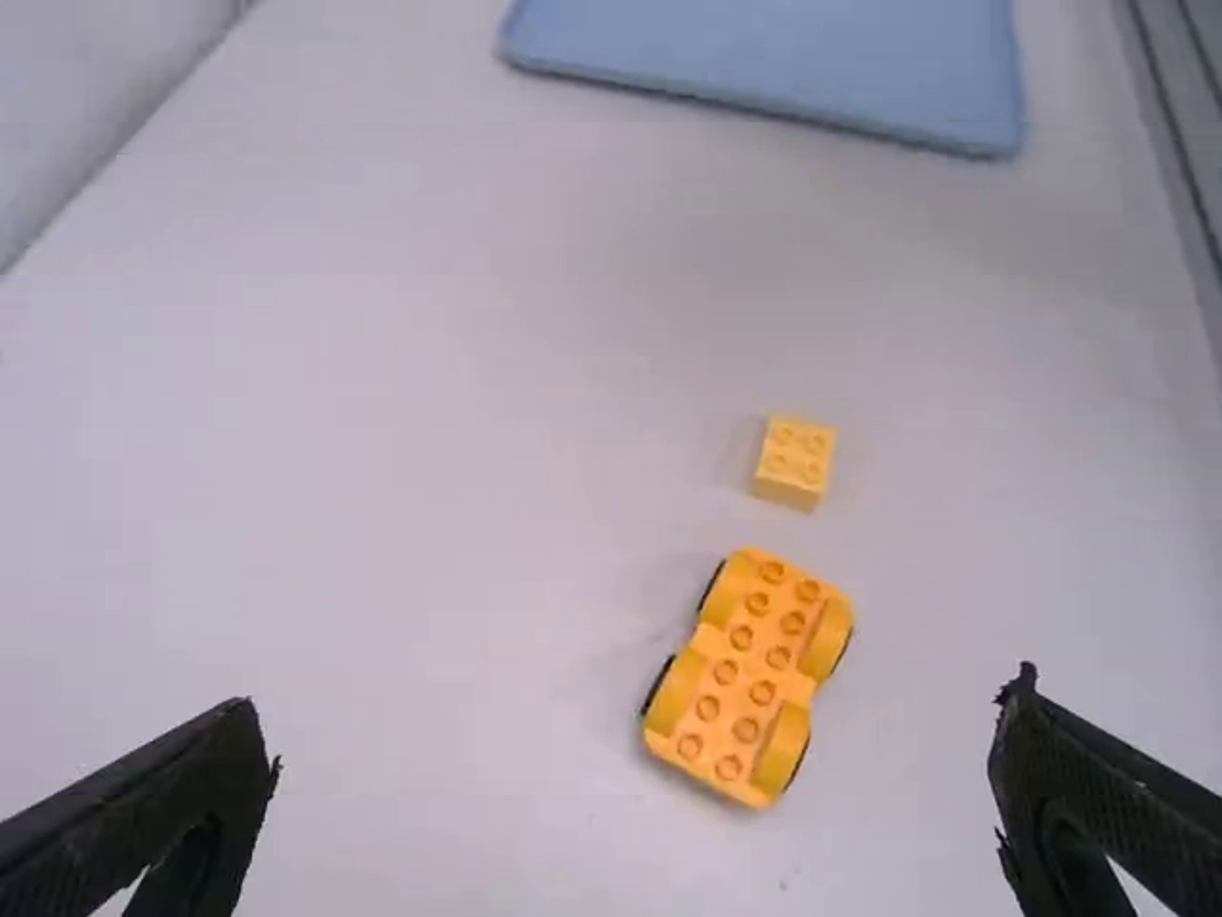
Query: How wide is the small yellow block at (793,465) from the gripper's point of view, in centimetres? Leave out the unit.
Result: 3.4
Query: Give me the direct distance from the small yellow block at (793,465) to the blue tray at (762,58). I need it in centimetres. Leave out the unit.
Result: 35.9
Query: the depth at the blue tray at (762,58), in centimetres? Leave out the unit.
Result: 54.2
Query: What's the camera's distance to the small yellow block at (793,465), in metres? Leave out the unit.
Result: 0.343
